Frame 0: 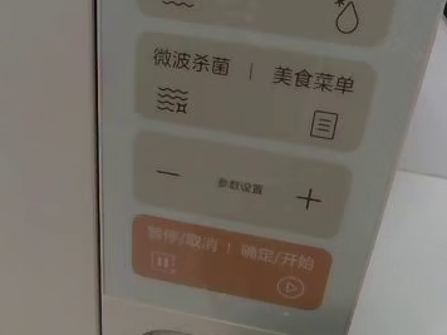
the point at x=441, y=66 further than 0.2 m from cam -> Yes.
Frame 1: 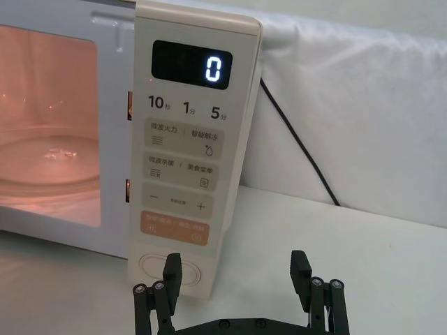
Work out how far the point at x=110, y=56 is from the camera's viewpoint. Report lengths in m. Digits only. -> 0.188
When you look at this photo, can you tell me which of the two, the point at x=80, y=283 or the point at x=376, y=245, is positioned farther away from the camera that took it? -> point at x=376, y=245
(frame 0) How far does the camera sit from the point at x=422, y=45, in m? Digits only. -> 0.106
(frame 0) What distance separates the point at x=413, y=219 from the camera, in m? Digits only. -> 0.349
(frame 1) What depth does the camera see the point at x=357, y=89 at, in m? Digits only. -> 0.393
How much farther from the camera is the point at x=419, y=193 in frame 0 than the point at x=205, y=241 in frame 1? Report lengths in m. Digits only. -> 0.142
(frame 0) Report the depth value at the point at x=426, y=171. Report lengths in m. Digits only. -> 0.399
